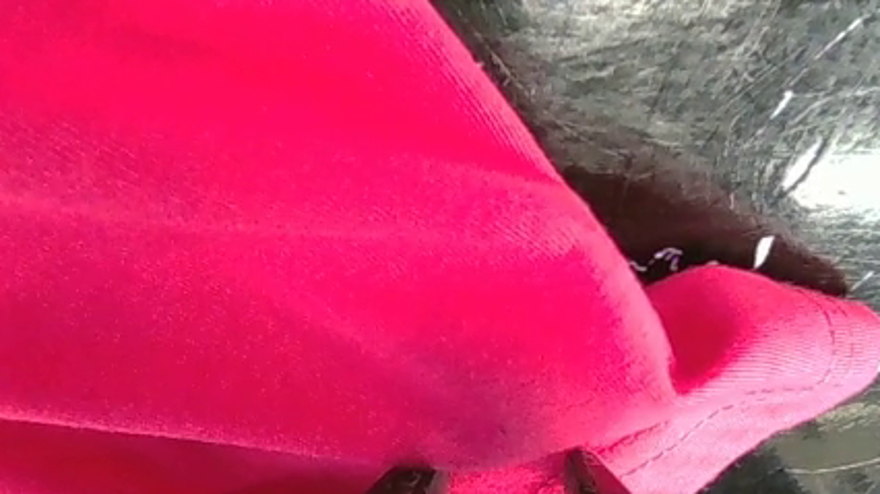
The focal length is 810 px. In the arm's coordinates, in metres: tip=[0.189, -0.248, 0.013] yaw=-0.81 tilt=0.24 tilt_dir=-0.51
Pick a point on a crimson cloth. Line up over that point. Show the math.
Crimson cloth: pixel (209, 247)
Spot straight below the gripper: (498, 467)
Gap right in the image ≈ -0.038 m
Gap up in the image ≈ 0.059 m
Image right, in the arm's axes = (cos(yaw), sin(yaw)) = (cos(-0.81), sin(-0.81)) = (0.689, -0.724)
Image up, in the arm's axes = (-sin(yaw), cos(yaw)) = (0.724, 0.689)
Move = gap right * image right + gap up * image up = -0.038 * (0.689, -0.724) + 0.059 * (0.724, 0.689) = (0.017, 0.068) m
Target = tip + move = (0.189, -0.248) + (0.017, 0.068) = (0.206, -0.180) m
Length of the move = sqrt(0.017^2 + 0.068^2) = 0.070 m
Lined up before moving (within 0.02 m)? 0.070 >= 0.02, so no
